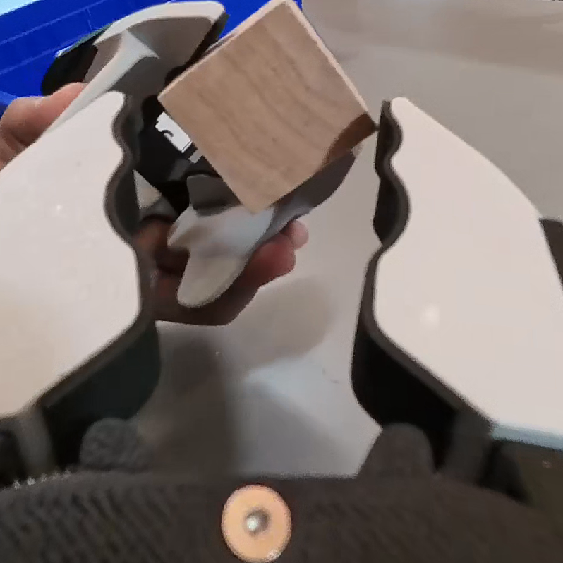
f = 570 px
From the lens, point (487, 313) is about 0.081 metres away.
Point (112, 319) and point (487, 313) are 0.049 metres apart.
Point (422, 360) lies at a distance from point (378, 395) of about 0.010 metres.
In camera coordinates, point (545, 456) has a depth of 0.068 metres.
